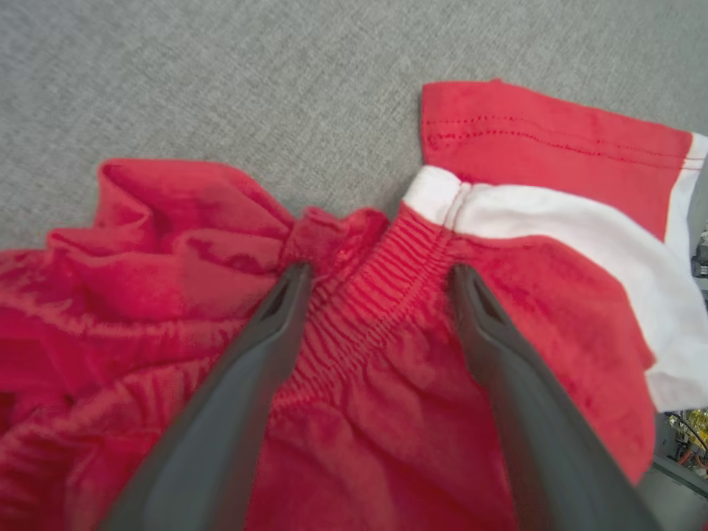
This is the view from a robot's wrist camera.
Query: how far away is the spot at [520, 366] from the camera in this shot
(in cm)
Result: 7.0
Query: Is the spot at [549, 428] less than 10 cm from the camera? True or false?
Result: true
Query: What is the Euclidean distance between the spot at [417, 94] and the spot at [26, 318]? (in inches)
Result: 5.1
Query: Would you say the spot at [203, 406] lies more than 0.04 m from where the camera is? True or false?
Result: true
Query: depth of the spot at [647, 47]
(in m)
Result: 0.153
